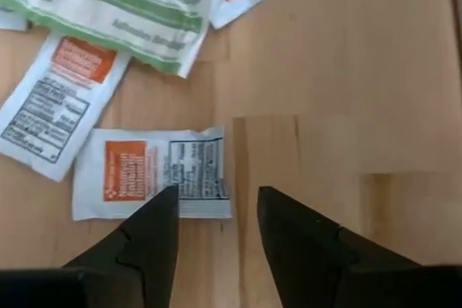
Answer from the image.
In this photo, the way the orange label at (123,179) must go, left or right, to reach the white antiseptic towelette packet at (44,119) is left.
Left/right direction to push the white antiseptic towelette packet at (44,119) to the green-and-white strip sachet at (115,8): right.
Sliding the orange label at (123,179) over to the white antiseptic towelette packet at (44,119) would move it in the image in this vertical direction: up.
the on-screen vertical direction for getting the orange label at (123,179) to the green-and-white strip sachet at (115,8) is up
